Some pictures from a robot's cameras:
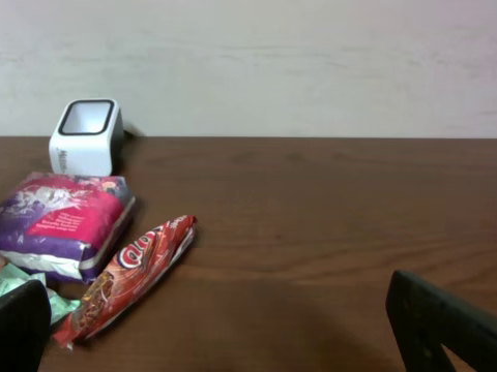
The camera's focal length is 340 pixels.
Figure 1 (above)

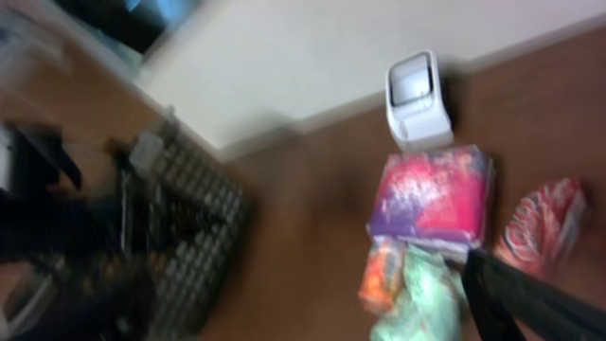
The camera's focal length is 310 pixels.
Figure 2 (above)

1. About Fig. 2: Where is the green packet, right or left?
right
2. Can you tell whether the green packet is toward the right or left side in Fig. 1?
left
